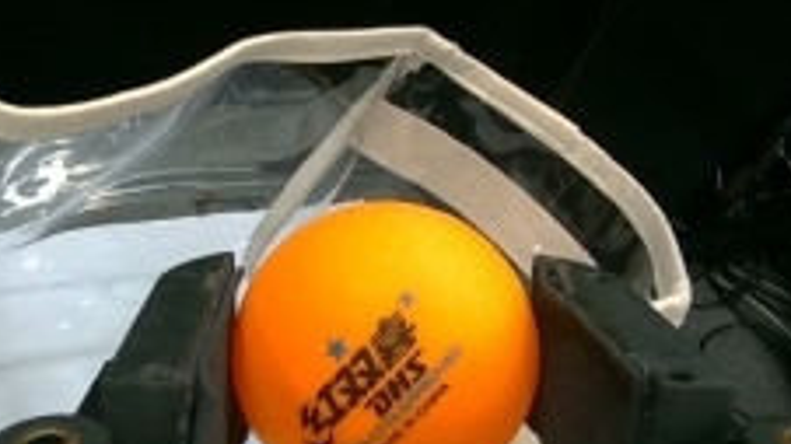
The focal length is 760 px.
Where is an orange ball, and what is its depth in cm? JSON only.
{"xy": [386, 333], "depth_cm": 8.2}
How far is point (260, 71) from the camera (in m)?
0.251
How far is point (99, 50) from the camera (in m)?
1.110
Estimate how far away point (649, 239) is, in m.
0.264
